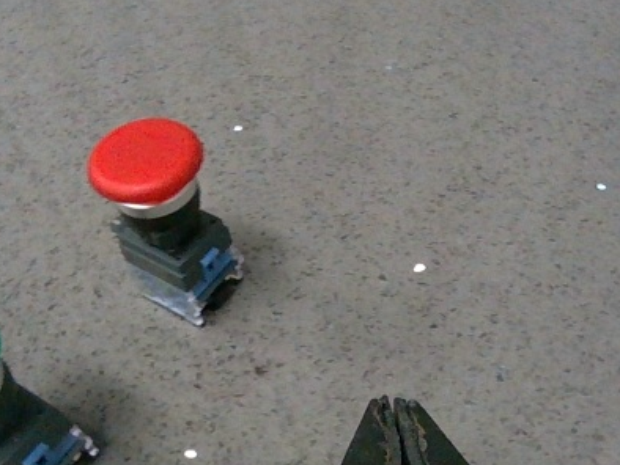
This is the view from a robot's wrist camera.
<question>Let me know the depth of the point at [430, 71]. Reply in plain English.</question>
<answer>Depth: 363 mm.</answer>
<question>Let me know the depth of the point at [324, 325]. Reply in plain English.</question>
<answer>Depth: 253 mm.</answer>
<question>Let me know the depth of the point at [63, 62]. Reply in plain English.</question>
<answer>Depth: 391 mm.</answer>
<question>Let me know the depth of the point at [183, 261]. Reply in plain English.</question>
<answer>Depth: 226 mm.</answer>
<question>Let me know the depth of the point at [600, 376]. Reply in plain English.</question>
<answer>Depth: 230 mm.</answer>
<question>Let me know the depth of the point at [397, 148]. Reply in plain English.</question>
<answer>Depth: 322 mm.</answer>
